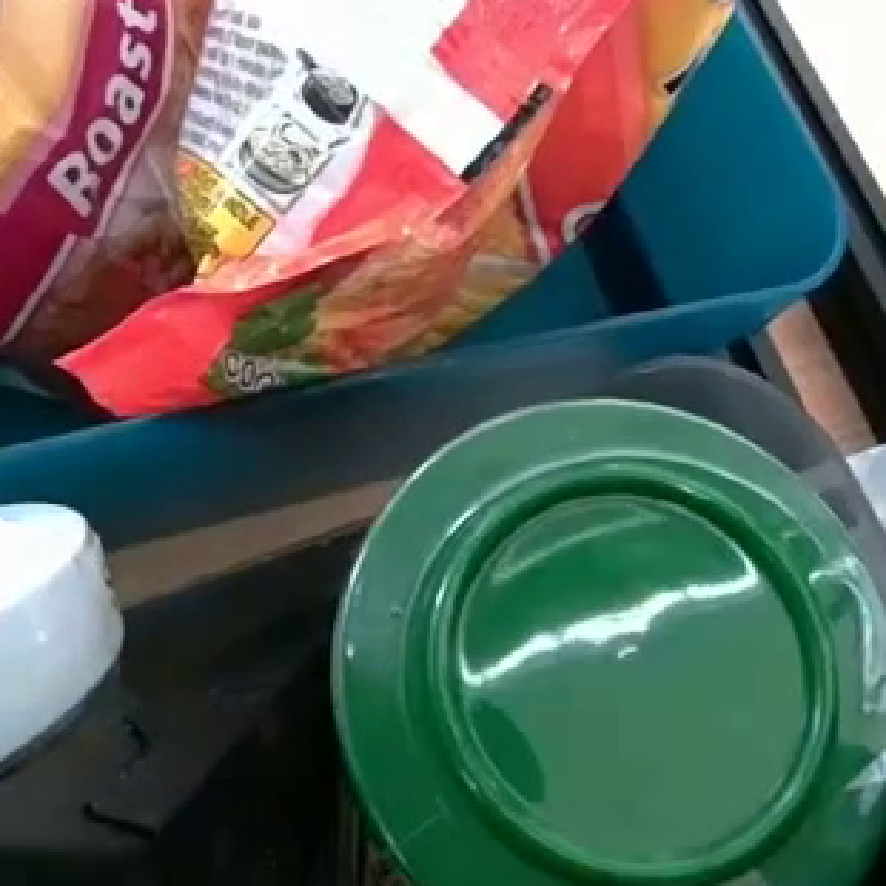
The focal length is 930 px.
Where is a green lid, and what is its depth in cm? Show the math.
Position in the image: (611, 679)
Edge pixels: (374, 528), (867, 867)
Apparent span = √((867 - 374)² + (867 - 528)²) = 598 px
Actual span ≈ 4.7 cm
Depth = focal length × actual span / apparent span = 930 × 4.7 / 598 = 7.3 cm
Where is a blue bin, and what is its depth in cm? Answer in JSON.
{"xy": [423, 380], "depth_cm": 13.1}
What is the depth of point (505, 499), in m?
0.077
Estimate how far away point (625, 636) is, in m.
0.074
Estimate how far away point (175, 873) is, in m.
0.065
